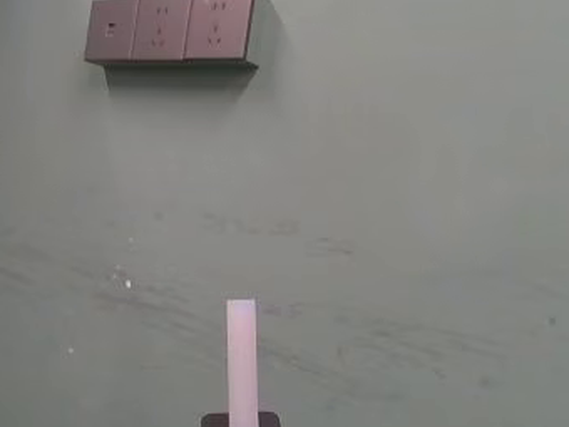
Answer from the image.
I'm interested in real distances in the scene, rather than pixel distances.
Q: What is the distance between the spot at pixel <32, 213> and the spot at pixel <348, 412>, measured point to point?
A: about 21.8 in
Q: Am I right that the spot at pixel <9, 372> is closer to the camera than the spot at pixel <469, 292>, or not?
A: no
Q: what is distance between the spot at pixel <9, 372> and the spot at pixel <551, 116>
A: about 31.6 in
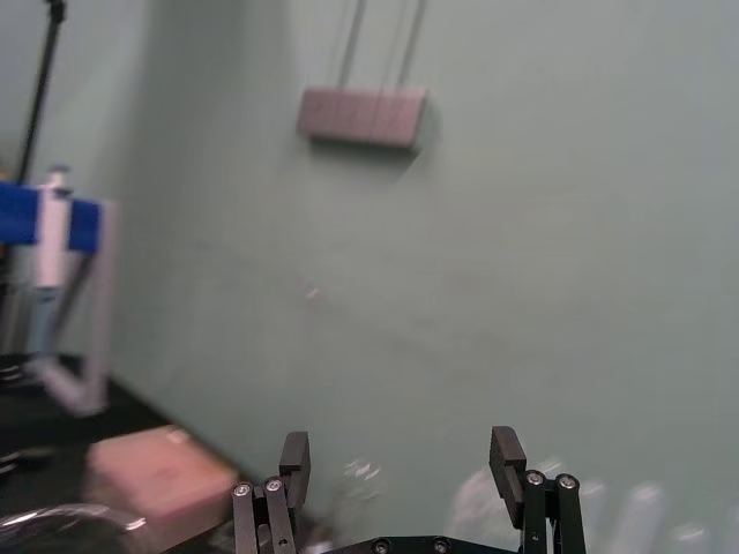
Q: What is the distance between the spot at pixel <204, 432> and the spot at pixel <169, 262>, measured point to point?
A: about 16.5 in
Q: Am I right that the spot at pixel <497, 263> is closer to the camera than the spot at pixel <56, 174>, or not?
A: no
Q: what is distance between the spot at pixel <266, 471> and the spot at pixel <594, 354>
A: about 25.9 in
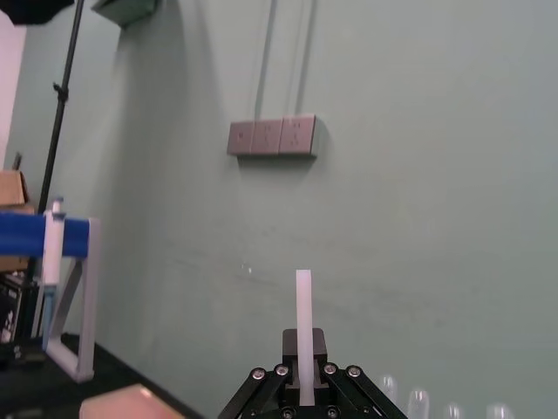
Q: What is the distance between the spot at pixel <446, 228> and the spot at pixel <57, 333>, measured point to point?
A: about 30.7 in
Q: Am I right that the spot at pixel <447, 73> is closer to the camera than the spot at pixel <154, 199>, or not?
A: yes
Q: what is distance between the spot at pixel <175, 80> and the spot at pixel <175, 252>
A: about 23.1 in
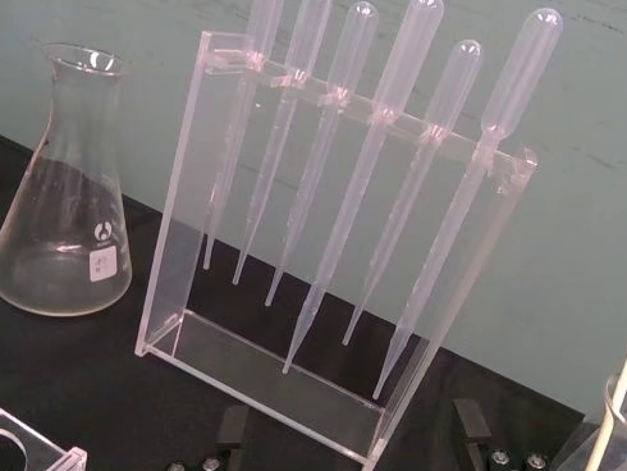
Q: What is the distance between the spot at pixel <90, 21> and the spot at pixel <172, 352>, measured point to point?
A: about 24.4 in
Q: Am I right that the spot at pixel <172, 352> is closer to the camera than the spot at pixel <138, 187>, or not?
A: yes
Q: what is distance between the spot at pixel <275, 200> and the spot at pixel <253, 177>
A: about 2.3 in
